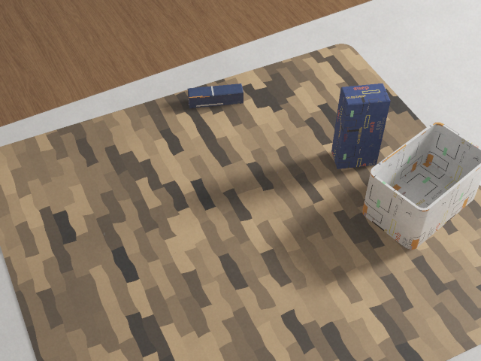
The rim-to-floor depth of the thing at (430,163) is 5.0 cm.
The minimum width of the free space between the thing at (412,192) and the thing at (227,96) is 17.0 cm.
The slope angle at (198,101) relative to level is 89°.
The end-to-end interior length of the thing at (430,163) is 8.9 cm.
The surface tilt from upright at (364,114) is 0°.
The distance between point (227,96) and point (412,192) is 20.3 cm.
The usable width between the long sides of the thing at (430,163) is 5.5 cm.
